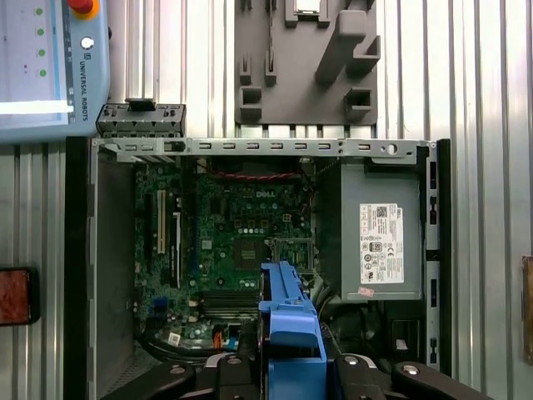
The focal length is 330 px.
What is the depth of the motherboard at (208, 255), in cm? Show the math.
Physical span ≈ 24.4 cm
Edges: (135, 254), (313, 257)
Apparent span = √((313 - 135)² + (257 - 254)²) = 178 px
Depth = focal length × physical span / apparent span = 330 × 24.4 / 178 = 45.2 cm
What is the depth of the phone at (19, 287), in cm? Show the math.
Physical span ≈ 7.8 cm
Edges: (19, 267), (19, 324)
Apparent span = 324 - 267 = 57 px
Depth = focal length × physical span / apparent span = 330 × 7.8 / 57 = 45.2 cm
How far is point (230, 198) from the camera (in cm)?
45.8
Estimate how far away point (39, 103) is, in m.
0.44
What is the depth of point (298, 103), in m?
0.47
